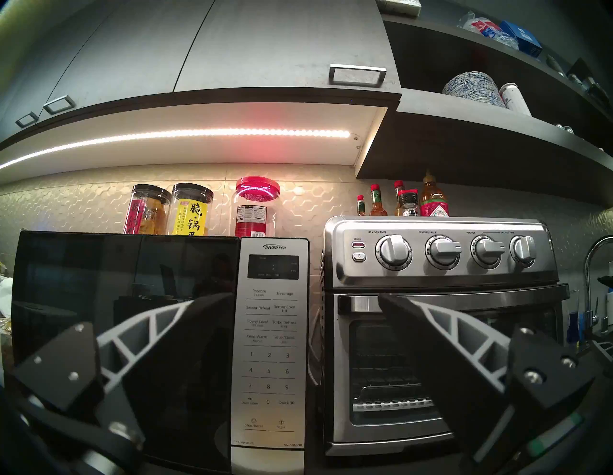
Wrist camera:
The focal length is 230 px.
[request] Quick one: depth of pixel (297,129)?
A. 5.7 in
B. 11.4 in
C. 2.8 in
D. 23.2 in
[reply] D. 23.2 in
[request] Calculate the distance from pixel (172,150) to pixel (199,204).
A. 20.9 in
B. 12.0 in
C. 6.9 in
[reply] B. 12.0 in
[request] Give the depth of pixel (327,83) relative to the camera.
A. 16.8 in
B. 28.7 in
[reply] A. 16.8 in
[request] how far apart pixel (349,53) and pixel (182,62)
A. 14.4 in
B. 8.7 in
[reply] A. 14.4 in
[request] How far off is pixel (148,362) from whoever took this picture?
A. 5.4 in
B. 10.3 in
C. 2.8 in
[reply] C. 2.8 in
[request] What is the direct line distance between pixel (297,129) and pixel (148,362)?
A. 7.6 in
B. 24.0 in
C. 11.1 in
D. 16.3 in
[reply] B. 24.0 in
[request] which one is more distant pixel (199,204) or pixel (172,150)
A. pixel (172,150)
B. pixel (199,204)
[reply] A. pixel (172,150)
[request] Is distance camera to pixel (349,53) smaller than 40 in?
A. Yes
B. No
[reply] A. Yes
